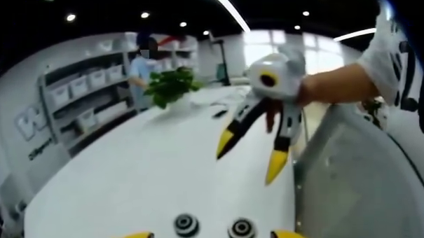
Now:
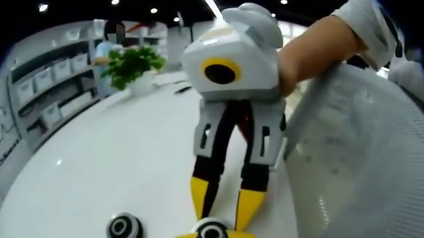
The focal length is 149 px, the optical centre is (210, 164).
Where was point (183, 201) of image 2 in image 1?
[224, 208]
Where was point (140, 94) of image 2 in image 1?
[180, 112]
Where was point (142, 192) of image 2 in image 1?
[196, 201]
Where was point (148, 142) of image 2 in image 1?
[197, 163]
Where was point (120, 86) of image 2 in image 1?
[161, 105]
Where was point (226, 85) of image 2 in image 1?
moved
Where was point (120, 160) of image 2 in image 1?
[175, 176]
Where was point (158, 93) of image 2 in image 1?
[197, 114]
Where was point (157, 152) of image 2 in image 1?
[204, 173]
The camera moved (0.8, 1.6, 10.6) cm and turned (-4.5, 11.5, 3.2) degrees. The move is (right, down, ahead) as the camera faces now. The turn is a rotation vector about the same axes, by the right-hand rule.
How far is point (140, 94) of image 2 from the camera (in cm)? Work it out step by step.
Same point in image 1: (180, 112)
Lens distortion: too large to triangulate
Depth by eye ≈ 66.6 cm
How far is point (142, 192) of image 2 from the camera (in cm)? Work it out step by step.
Same point in image 1: (196, 201)
Lens distortion: too large to triangulate
Depth by eye ≈ 18.6 cm
